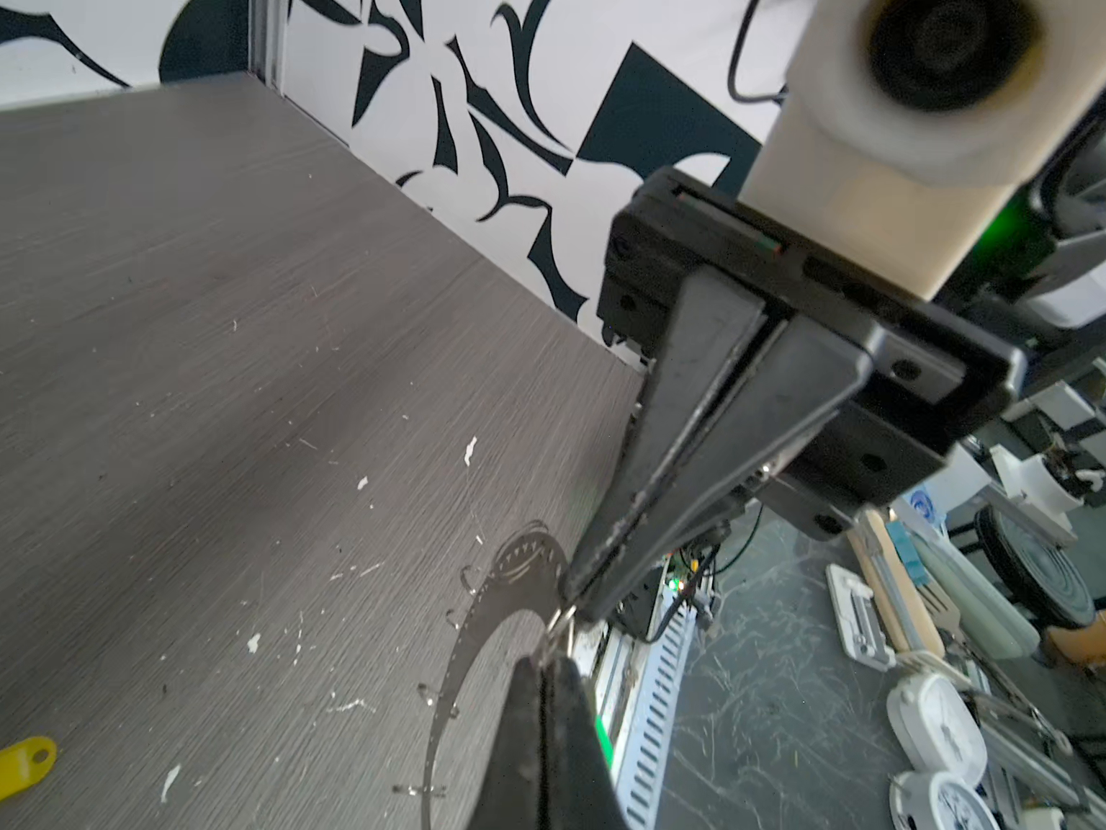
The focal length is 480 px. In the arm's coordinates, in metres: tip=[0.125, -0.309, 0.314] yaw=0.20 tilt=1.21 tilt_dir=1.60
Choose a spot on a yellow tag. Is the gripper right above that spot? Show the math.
Yellow tag: pixel (16, 766)
Where the gripper would land: (537, 692)
Gap right in the image ≈ -0.165 m
Gap up in the image ≈ 0.014 m (as if seen from straight overhead; perspective puts the point's pixel below the landing spot)
Image right, in the arm's axes = (cos(yaw), sin(yaw)) = (cos(0.20), sin(0.20)) = (0.980, 0.199)
Image up, in the arm's axes = (-sin(yaw), cos(yaw)) = (-0.199, 0.980)
Move = gap right · image right + gap up · image up = -0.165 · (0.980, 0.199) + 0.014 · (-0.199, 0.980) = (-0.164, -0.019) m
New position = tip + move = (0.125, -0.309) + (-0.164, -0.019) = (-0.039, -0.328) m
Distance to move = √((-0.164)² + (-0.019)²) = 0.165 m
Lined up (within 0.02 m)? 0.165 ≥ 0.02, so no
